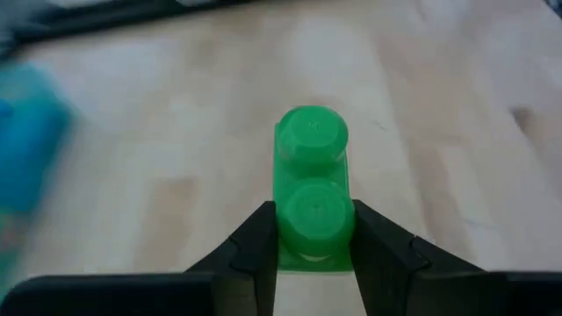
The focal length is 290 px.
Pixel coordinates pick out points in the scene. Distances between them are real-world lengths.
line length the spot at pixel column 370, row 275 to the spot at pixel column 436, row 222 = 14.7 centimeters
est. distance the spot at pixel column 234, row 117 to the spot at pixel column 162, row 151 = 7.9 centimeters
range to the spot at pixel column 162, row 151 = 28.0 centimeters
viewer distance to the spot at pixel column 215, row 172 = 25.6 centimeters
camera range to the spot at pixel column 234, row 117 = 28.8 centimeters
the spot at pixel column 370, row 275 compared to the spot at pixel column 86, row 237, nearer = The spot at pixel column 370, row 275
camera range to the spot at pixel column 140, row 65 = 36.6 centimeters
the spot at pixel column 436, row 222 range from camera = 20.0 centimeters
